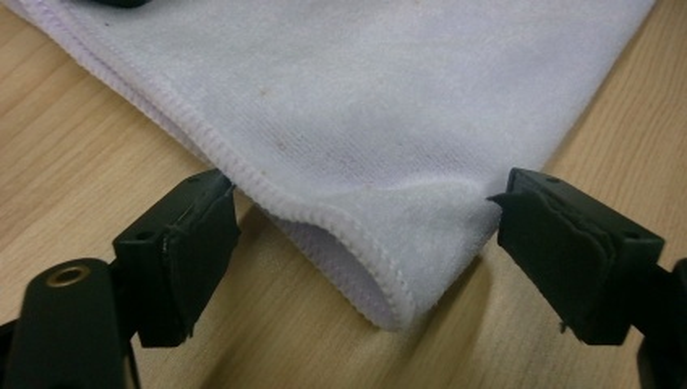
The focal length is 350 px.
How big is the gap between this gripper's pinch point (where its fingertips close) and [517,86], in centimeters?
6.5

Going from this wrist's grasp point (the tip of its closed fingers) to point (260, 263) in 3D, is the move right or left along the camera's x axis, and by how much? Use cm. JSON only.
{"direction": "left", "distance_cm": 3.4}

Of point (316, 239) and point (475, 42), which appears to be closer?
point (316, 239)

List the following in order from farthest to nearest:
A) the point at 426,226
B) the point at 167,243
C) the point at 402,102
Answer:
the point at 402,102
the point at 426,226
the point at 167,243

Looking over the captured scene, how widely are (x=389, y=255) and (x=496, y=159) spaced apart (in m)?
0.050

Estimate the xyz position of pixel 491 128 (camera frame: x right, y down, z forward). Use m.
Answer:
(0.046, -0.021, 0.109)

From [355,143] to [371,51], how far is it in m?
0.041

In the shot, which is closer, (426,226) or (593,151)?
(426,226)

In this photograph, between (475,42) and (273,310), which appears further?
(475,42)

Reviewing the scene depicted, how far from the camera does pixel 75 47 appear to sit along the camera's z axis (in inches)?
3.95

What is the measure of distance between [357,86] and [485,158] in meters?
0.044

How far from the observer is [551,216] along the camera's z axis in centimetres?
7.4

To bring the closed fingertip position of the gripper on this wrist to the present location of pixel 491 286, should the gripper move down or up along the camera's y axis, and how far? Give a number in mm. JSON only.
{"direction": "down", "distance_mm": 25}

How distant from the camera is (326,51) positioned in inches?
4.53

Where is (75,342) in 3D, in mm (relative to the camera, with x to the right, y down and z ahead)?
(-37, 21, 48)

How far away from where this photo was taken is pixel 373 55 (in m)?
0.117

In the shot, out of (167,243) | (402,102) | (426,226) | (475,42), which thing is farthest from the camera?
(475,42)

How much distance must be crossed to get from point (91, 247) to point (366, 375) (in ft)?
0.274

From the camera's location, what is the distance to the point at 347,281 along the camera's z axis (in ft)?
0.289

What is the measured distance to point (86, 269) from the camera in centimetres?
6.1

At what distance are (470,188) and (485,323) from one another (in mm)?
39

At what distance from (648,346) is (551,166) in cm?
7.1

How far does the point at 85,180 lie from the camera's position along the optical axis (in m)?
0.105

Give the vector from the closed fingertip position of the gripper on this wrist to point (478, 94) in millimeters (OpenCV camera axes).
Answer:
(35, -35, 4)

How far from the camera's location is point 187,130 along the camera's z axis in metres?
0.090

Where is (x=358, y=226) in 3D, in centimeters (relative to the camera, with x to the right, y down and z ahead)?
(0.3, 0.7, 7.8)

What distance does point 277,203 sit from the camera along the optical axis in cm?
8.3
